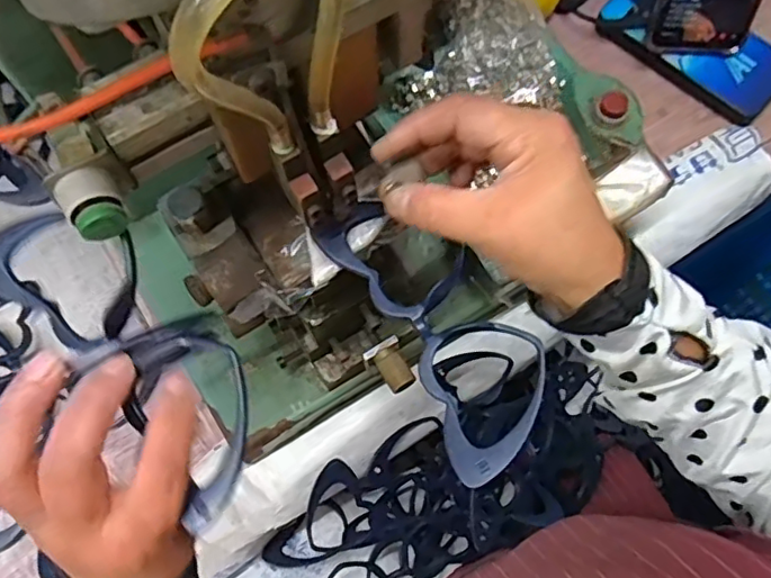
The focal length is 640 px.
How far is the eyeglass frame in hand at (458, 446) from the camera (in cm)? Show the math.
Endpoints: (357, 204), (513, 461)
Physical span ≈ 14.0 cm
Apparent span = √((513 - 357)² + (461 - 204)²) = 301 px
Distance = focal length × physical span / apparent span = 640 × 14.0 / 301 = 29.8 cm
